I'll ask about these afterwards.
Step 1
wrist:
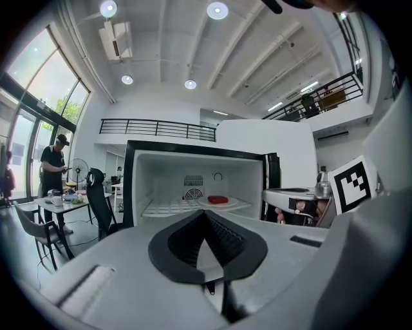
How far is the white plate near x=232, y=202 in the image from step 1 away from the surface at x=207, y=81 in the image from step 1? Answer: About 19.2 ft apart.
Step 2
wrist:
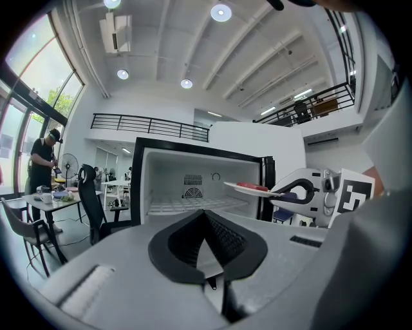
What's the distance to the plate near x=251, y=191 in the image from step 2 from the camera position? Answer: 0.6 ft or so.
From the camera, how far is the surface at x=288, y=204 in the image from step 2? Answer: About 0.5 ft from the camera.
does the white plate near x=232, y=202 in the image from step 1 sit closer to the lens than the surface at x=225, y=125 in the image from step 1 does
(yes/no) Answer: Yes.
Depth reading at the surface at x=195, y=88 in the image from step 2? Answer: About 15.4 ft from the camera.
